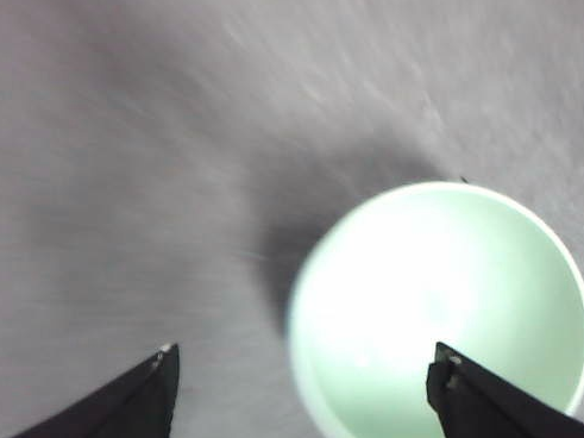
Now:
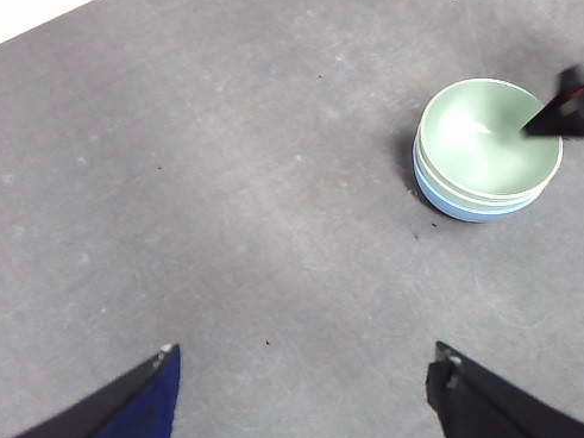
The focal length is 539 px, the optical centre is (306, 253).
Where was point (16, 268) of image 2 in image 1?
out of view
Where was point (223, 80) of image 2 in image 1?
out of view
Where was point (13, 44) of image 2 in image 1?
out of view
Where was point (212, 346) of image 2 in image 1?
hidden
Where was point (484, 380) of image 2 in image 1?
on the gripper
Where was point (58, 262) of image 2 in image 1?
out of view
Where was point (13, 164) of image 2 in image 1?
out of view
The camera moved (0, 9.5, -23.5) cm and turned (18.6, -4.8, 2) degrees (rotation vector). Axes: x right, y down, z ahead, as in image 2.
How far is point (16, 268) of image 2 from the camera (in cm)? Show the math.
In image 1: out of view, so can't triangulate
Depth ≈ 55.9 cm
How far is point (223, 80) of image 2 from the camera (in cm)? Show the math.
In image 1: out of view, so can't triangulate
Depth ≈ 67.3 cm
